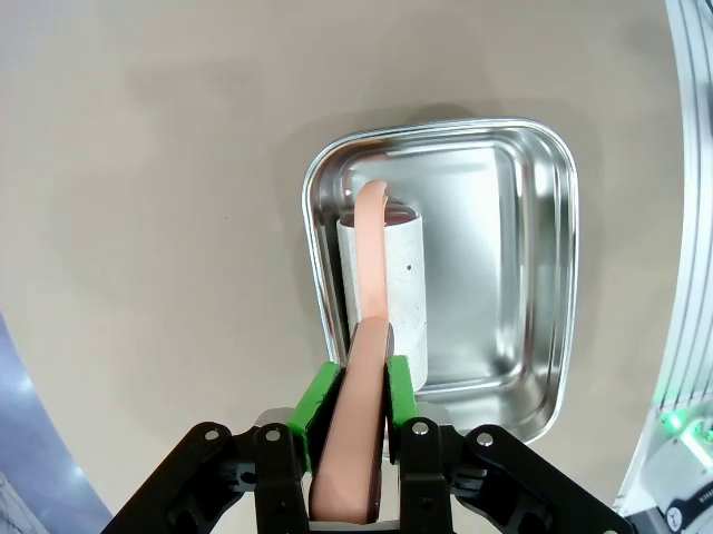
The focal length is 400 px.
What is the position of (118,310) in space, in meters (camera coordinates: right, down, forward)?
(-0.182, 0.029, 0.274)

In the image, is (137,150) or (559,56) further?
(137,150)

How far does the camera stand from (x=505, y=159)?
0.702 ft

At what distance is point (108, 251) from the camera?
0.26 metres

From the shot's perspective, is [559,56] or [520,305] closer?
[559,56]

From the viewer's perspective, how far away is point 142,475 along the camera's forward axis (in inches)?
13.46

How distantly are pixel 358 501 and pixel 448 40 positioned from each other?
222mm

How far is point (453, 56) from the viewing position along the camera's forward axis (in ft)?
0.66

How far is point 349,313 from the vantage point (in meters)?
0.21

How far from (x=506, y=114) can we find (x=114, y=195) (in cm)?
25.8

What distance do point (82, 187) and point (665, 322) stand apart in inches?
17.40

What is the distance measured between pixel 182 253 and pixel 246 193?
0.207 ft

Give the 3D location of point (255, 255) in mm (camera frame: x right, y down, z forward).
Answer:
(-63, -11, 250)

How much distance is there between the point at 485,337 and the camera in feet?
0.84

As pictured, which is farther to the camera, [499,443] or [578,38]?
[578,38]

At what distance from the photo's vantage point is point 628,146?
20.4cm

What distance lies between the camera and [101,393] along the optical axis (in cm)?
30.7

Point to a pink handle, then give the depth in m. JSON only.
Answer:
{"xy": [370, 268], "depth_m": 0.173}
